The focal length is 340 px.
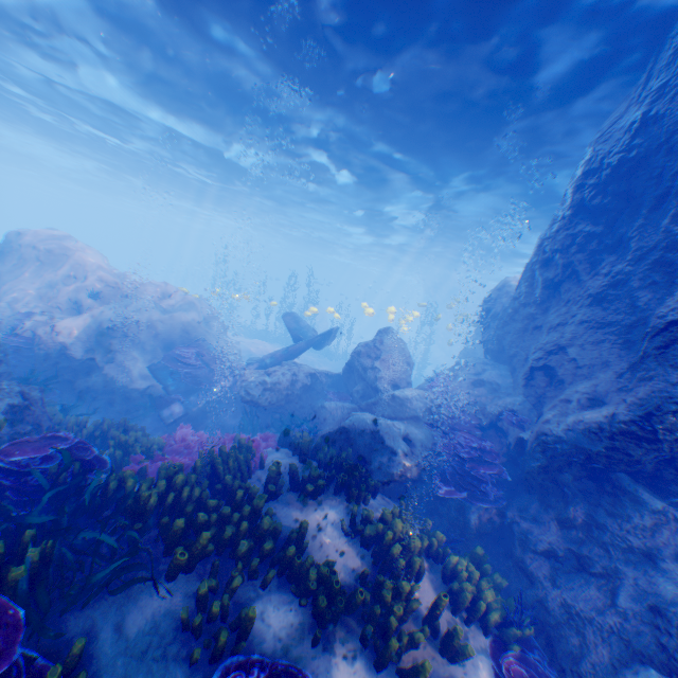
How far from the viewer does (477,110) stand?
11.0 m

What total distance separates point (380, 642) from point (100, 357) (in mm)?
13267

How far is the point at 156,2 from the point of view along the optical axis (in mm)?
9766

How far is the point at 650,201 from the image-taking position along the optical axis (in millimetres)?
7391

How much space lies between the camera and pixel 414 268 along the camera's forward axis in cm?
4909

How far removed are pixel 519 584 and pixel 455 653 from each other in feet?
9.00

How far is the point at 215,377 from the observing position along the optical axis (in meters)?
14.3

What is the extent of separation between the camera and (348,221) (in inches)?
1209

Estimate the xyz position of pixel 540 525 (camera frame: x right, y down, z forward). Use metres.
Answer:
(4.16, 3.85, 6.98)

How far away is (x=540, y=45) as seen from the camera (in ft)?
26.4

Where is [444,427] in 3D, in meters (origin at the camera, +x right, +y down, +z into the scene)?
(3.29, 2.76, 10.58)

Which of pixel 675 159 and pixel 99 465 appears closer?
pixel 99 465

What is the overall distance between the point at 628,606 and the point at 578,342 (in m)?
5.38

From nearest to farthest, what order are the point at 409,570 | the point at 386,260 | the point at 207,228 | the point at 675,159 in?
the point at 409,570 → the point at 675,159 → the point at 386,260 → the point at 207,228

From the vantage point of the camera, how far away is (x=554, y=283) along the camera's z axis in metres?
10.2

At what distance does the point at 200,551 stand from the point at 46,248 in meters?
18.0

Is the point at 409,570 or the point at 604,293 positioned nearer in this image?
the point at 409,570

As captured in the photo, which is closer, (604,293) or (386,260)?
(604,293)

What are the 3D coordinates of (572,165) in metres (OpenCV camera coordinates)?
(8.81, -6.53, 12.78)

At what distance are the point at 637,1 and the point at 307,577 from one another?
11941mm

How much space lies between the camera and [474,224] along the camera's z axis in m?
22.5

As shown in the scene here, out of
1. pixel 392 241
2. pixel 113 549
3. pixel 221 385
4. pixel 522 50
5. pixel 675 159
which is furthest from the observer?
pixel 392 241

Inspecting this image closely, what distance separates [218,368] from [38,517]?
10.5 metres
